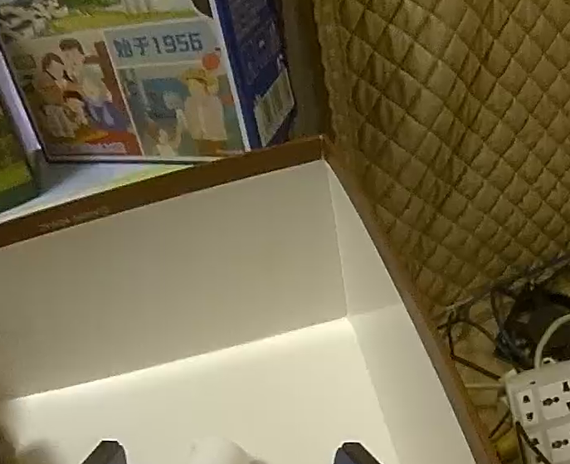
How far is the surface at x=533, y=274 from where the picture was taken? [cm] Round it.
Approx. 72 centimetres.
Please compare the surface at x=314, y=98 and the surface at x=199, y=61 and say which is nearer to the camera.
The surface at x=199, y=61.
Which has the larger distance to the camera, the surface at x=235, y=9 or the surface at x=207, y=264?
The surface at x=235, y=9.
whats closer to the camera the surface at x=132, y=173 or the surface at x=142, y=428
The surface at x=142, y=428.
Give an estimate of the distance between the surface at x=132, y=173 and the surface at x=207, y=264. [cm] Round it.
Approx. 24 centimetres.
